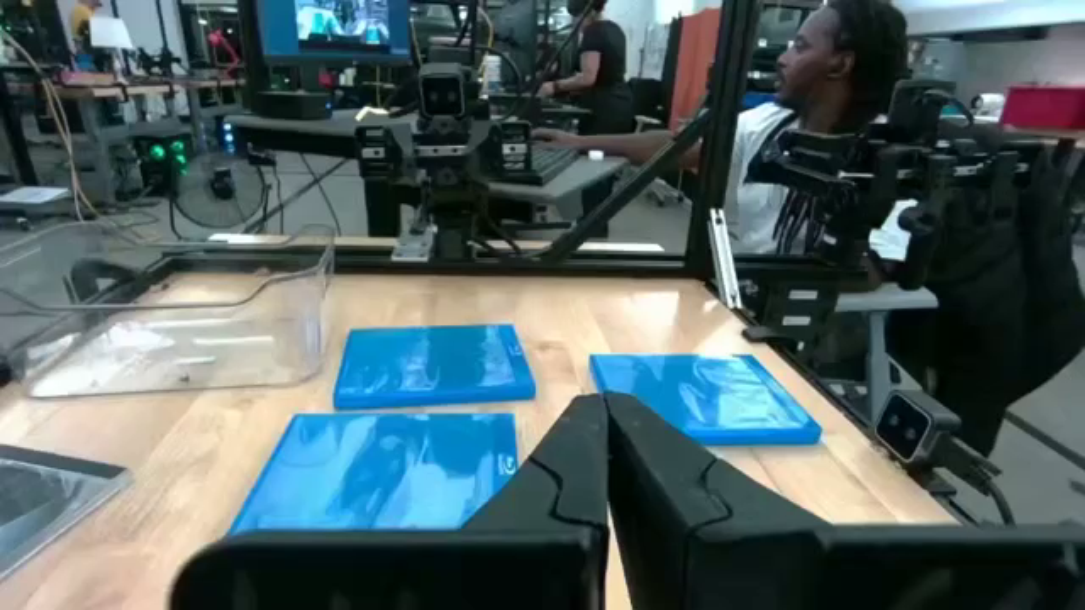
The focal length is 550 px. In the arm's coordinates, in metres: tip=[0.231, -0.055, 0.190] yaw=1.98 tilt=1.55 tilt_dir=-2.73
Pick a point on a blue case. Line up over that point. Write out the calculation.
Blue case: at (424, 365)
Going straight down, the gripper lands: below the image
Gap right in the image ~ -0.113 m
Gap up in the image ~ 0.363 m
Image right, in the arm's axes = (cos(yaw), sin(yaw)) = (cos(1.98), sin(1.98)) = (-0.398, 0.917)
Image up, in the arm's axes = (-sin(yaw), cos(yaw)) = (-0.917, -0.398)
Move = gap right * image right + gap up * image up = -0.113 * (-0.398, 0.917) + 0.363 * (-0.917, -0.398) = (-0.288, -0.248) m
New position = tip + move = (0.231, -0.055) + (-0.288, -0.248) = (-0.057, -0.303) m
Distance to move = sqrt((-0.288)**2 + (-0.248)**2) = 0.380 m
Lined up before moving (within 0.02 m)? 0.380 >= 0.02, so no
